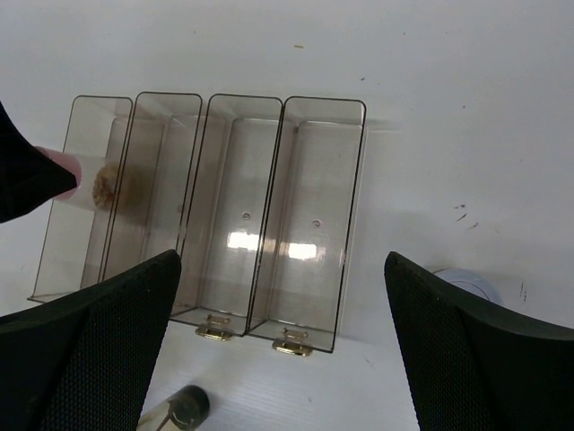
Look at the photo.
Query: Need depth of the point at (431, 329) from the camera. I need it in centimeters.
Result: About 9.6 centimeters
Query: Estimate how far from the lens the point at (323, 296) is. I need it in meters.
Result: About 0.365 meters
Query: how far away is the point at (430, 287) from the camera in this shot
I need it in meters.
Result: About 0.101 meters
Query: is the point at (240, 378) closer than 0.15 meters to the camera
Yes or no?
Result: No
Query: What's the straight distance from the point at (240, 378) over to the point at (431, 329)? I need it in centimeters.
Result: About 32.5 centimeters
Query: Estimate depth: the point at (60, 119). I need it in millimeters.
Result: About 460 millimeters
